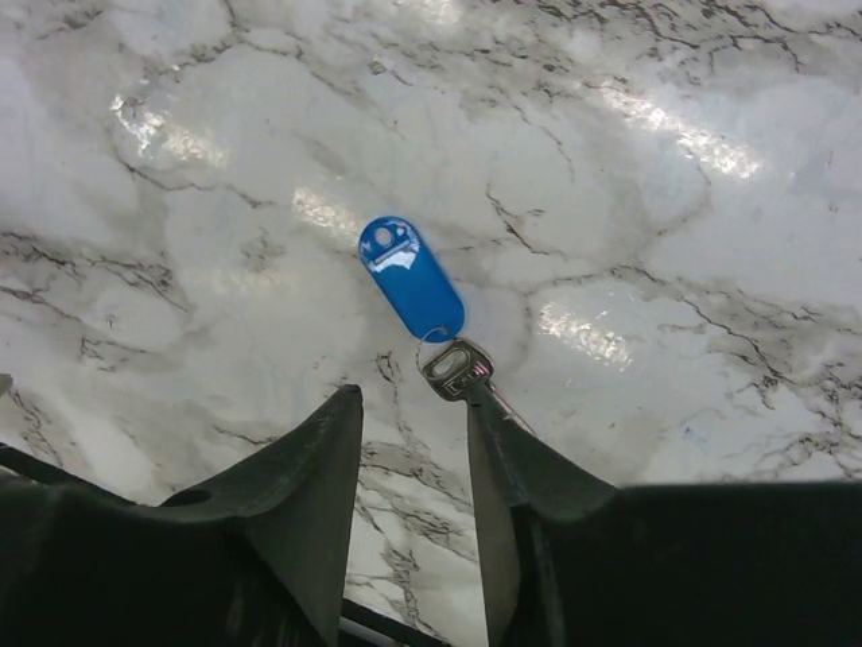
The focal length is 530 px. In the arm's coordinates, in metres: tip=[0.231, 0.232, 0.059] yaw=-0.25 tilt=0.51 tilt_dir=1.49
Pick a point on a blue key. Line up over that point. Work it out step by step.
Blue key: at (396, 256)
Where the gripper would land: (428, 339)
Offset right in the image ≈ -0.011 m
Offset up in the image ≈ 0.030 m
Image right, in the arm's axes = (cos(yaw), sin(yaw)) = (cos(-0.25), sin(-0.25)) = (0.969, -0.247)
Image up, in the arm's axes = (-sin(yaw), cos(yaw)) = (0.247, 0.969)
Move = offset right × image right + offset up × image up = -0.011 × (0.969, -0.247) + 0.030 × (0.247, 0.969) = (-0.003, 0.032) m
Target = tip + move = (0.231, 0.232) + (-0.003, 0.032) = (0.228, 0.264) m
Distance to move = √((-0.003)² + 0.032²) = 0.032 m
Lined up before the move (within 0.02 m)? 0.032 ≥ 0.02, so no
